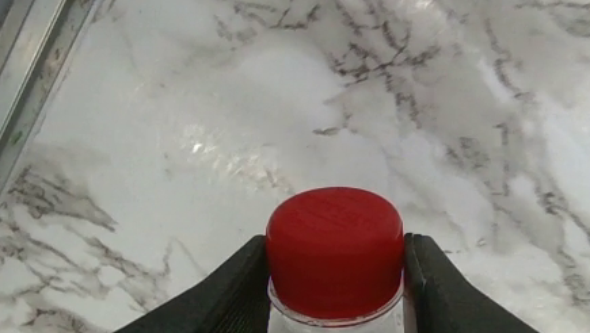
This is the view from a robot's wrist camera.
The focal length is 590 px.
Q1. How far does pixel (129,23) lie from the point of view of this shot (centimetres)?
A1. Approx. 21.3 cm

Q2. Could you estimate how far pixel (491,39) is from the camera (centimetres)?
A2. Approx. 20.0 cm

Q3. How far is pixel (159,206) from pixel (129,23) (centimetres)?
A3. Approx. 6.8 cm

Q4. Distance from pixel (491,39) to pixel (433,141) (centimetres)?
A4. Approx. 4.2 cm

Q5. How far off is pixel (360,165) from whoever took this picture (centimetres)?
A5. Approx. 21.8 cm

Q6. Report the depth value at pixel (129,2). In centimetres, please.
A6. Approx. 21.2 cm

